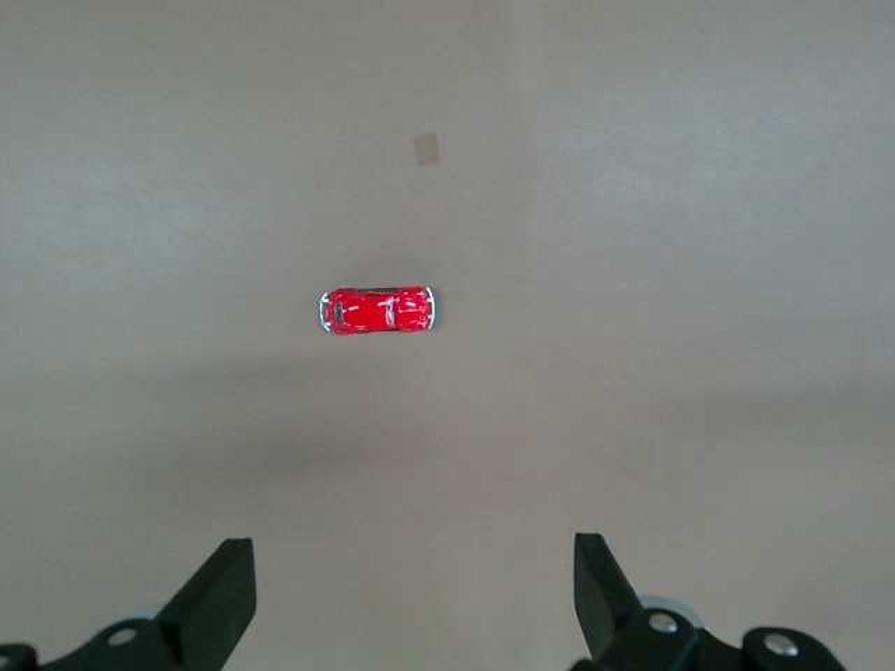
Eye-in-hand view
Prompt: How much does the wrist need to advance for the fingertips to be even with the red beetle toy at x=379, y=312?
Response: 38.0 centimetres.

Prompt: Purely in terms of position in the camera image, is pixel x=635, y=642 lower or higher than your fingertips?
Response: Lower.

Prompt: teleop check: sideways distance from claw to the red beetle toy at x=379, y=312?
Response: Left by 6.2 centimetres.

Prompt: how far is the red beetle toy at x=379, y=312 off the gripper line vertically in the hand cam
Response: Up by 5.8 centimetres.

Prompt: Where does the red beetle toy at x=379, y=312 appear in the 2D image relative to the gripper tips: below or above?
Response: Above.

